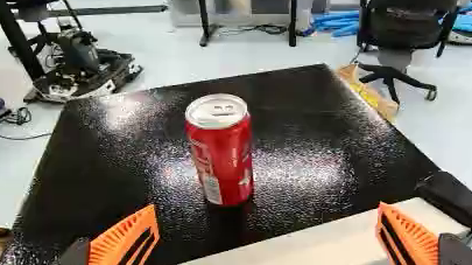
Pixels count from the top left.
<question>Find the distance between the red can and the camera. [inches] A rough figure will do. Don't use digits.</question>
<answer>Ten inches</answer>
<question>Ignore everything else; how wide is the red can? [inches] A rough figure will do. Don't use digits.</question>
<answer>Two inches</answer>
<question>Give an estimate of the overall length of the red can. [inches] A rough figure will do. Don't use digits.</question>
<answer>Four inches</answer>
